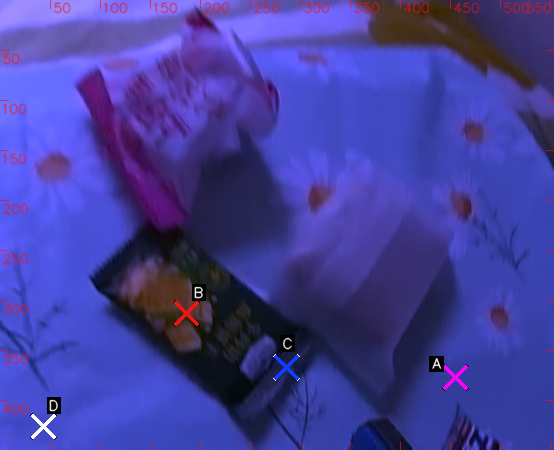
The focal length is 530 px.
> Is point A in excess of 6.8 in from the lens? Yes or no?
Yes
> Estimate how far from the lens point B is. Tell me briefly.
8.7 in, roughly.
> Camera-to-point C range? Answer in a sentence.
It's roughly 9.0 in from the lens.
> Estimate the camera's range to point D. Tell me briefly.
7.3 in or so.
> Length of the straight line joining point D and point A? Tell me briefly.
Roughly 7.9 in in a straight line.
